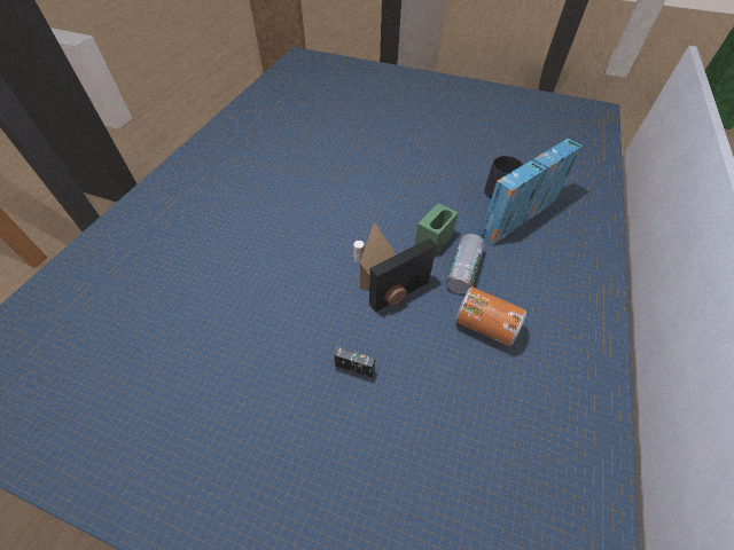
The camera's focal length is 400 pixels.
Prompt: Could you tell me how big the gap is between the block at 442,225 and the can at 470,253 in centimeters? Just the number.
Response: 2.9

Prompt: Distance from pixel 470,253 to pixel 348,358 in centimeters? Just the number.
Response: 33.8

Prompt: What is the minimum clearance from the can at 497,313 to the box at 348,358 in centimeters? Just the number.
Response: 17.5

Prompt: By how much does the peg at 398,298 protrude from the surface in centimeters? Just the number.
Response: 1.5

